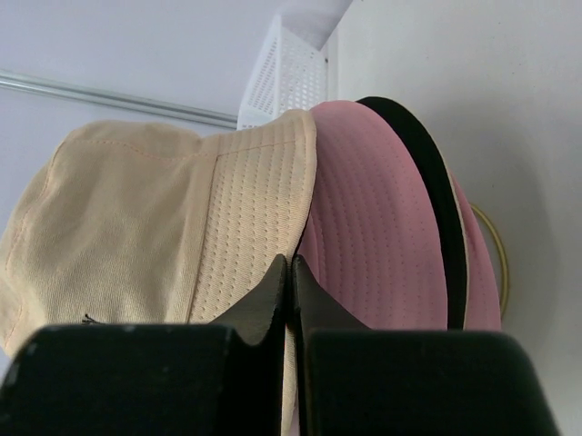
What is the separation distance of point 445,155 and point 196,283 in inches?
10.40

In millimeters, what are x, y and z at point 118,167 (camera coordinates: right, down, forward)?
(-89, -27, 179)

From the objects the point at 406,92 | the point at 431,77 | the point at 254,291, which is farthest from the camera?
the point at 406,92

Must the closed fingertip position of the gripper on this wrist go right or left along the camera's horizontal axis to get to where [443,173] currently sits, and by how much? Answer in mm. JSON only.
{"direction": "right", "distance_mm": 75}

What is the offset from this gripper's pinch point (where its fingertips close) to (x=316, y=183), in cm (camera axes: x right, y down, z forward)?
(1.1, -3.4, 1.9)

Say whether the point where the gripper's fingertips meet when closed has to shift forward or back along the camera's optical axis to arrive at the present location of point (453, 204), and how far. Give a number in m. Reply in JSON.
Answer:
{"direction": "forward", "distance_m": 0.021}

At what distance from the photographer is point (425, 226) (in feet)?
0.551

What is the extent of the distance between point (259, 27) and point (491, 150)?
1.695ft

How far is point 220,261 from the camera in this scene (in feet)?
0.505

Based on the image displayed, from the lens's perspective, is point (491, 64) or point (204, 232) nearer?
point (204, 232)

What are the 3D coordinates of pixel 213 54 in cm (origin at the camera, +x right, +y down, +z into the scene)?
(-16.6, -33.6, 71.6)

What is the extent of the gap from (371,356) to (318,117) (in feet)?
0.600

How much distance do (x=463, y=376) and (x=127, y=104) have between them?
99.9 centimetres

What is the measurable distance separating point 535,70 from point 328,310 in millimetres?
262

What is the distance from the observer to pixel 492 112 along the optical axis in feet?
0.919

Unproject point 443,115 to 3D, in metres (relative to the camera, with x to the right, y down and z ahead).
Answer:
(0.140, -0.099, 0.334)

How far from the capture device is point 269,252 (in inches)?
5.92

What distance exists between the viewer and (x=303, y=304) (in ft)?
0.304

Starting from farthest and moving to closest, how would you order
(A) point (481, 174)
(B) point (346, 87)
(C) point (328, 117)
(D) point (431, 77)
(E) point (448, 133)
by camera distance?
(B) point (346, 87) > (D) point (431, 77) > (E) point (448, 133) > (A) point (481, 174) > (C) point (328, 117)

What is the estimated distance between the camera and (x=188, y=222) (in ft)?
0.534

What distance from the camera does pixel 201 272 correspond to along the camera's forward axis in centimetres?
15.4

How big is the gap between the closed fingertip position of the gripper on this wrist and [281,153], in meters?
0.053

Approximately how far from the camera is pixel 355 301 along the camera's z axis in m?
0.157

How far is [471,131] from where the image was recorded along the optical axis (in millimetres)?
299

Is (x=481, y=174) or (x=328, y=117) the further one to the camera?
(x=481, y=174)

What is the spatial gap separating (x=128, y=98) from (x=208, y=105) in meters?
0.195
